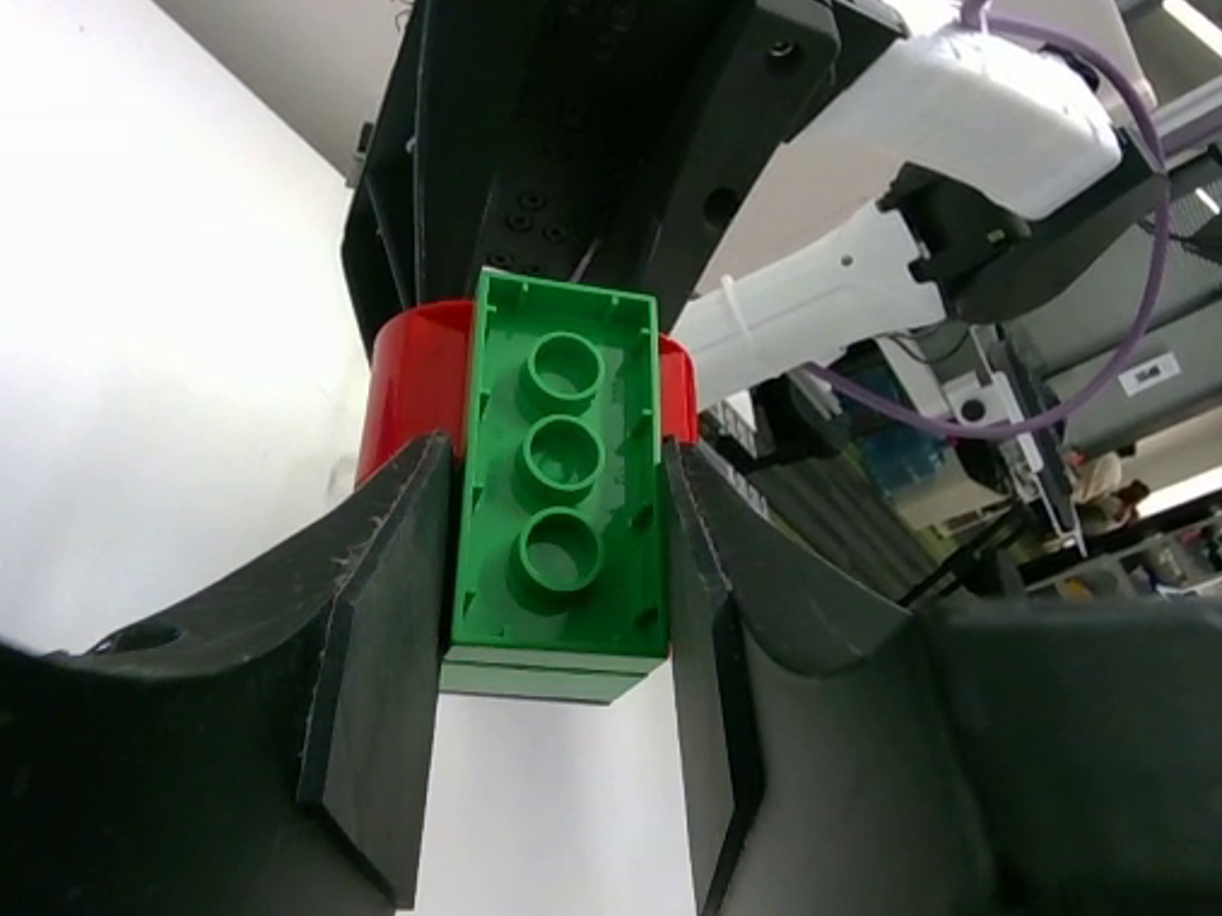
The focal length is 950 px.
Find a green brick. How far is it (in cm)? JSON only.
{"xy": [560, 555], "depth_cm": 13.8}
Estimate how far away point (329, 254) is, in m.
0.684
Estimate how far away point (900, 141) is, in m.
0.384
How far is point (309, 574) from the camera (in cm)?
9.0
